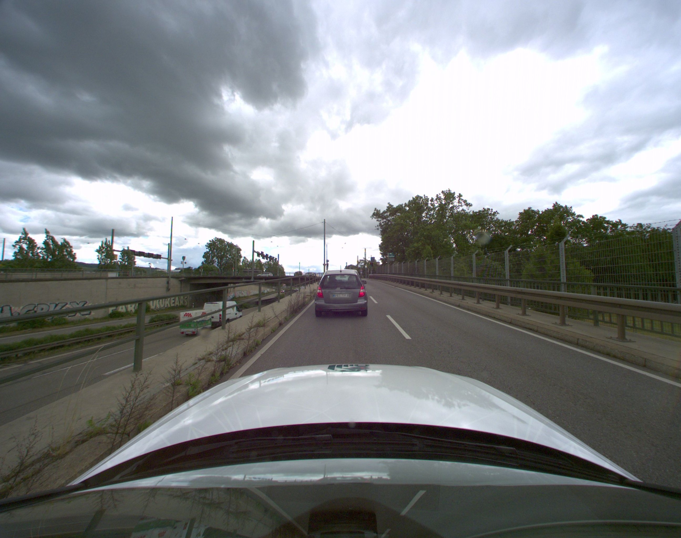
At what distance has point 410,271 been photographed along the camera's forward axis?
24273 mm

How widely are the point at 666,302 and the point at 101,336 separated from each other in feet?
98.4

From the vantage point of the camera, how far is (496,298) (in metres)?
8.96

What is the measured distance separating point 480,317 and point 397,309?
9.17ft

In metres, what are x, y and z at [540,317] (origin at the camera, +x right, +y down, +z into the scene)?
(5.44, 1.37, 7.10)

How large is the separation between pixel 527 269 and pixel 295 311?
9.64 meters

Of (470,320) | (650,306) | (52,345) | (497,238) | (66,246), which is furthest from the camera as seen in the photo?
(497,238)

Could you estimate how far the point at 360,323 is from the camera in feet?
24.8

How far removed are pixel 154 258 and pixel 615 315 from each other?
290ft

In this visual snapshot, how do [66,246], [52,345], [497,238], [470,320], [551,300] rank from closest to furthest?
[551,300]
[470,320]
[52,345]
[66,246]
[497,238]

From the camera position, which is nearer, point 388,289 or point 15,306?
point 388,289

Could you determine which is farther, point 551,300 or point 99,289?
point 99,289

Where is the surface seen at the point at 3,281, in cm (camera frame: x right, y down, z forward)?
(-3411, 136, 2539)

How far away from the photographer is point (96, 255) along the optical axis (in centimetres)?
4835

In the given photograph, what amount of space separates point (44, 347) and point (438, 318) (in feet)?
79.0

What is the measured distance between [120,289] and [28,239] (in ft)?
45.2

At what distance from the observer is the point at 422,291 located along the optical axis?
16.1m

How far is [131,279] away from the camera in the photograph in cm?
4129

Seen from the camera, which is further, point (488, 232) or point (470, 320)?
point (488, 232)

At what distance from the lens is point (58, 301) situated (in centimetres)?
3057

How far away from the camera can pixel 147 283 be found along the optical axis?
147 feet

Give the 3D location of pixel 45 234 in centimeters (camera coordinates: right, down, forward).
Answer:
(-5300, -570, 4506)

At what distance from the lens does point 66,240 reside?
42.7 m
